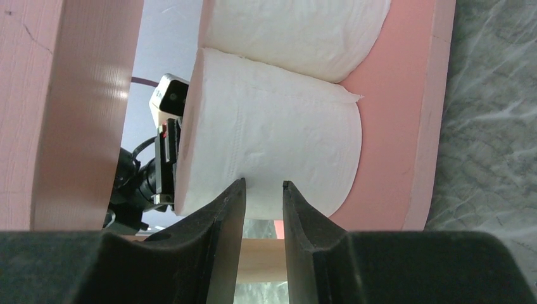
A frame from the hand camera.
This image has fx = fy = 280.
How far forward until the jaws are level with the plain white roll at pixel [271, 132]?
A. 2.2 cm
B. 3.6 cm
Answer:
A
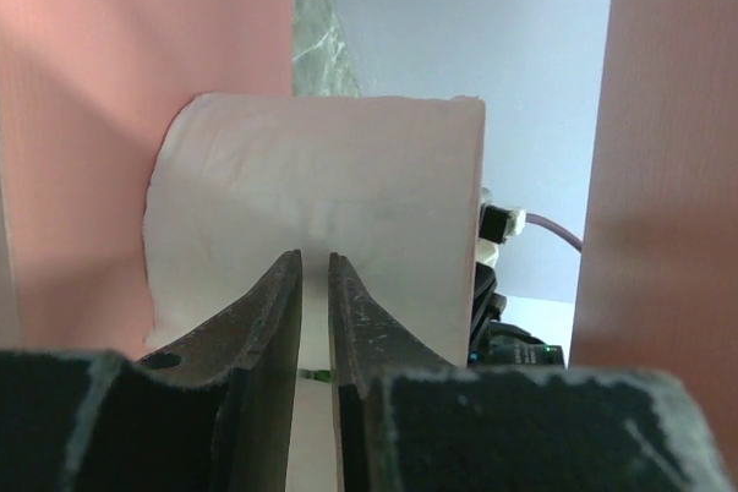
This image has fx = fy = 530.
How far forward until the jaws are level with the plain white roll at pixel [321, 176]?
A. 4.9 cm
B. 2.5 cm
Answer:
B
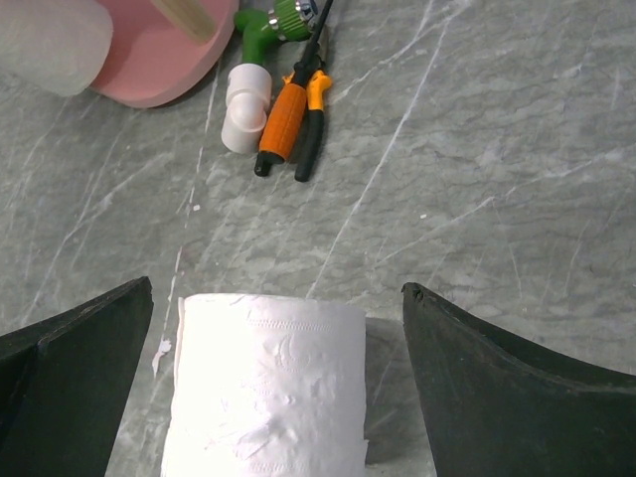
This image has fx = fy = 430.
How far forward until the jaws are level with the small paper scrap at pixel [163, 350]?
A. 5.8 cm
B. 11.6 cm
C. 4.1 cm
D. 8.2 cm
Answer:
D
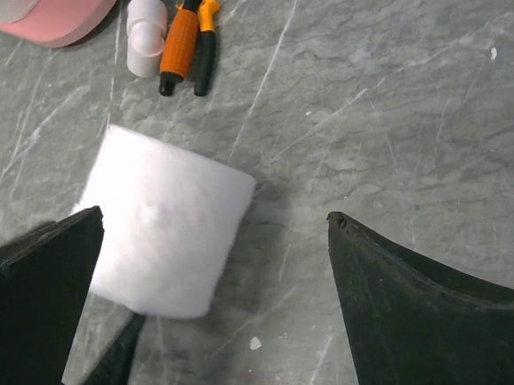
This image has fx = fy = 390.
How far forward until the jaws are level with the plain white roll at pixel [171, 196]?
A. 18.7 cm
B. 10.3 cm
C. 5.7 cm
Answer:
C
